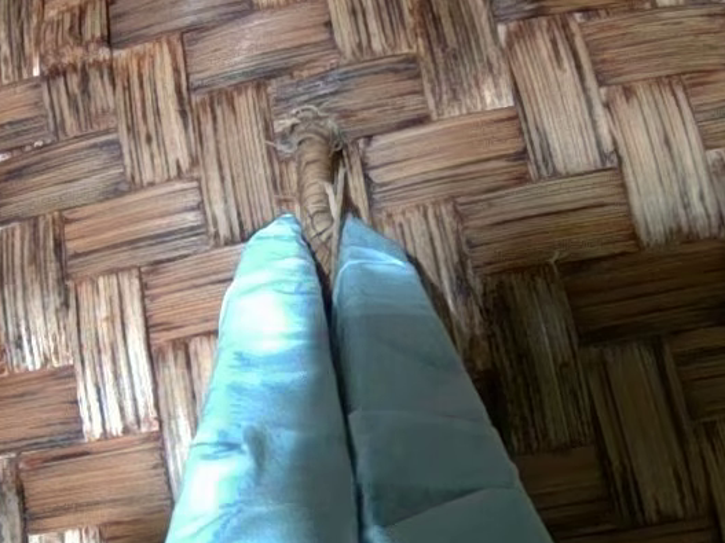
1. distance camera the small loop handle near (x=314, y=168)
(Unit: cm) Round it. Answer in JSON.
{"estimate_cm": 17}
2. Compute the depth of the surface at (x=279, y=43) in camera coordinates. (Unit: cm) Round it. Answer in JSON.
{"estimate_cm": 17}
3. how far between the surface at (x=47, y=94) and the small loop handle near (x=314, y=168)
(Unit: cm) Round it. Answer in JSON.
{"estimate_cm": 6}
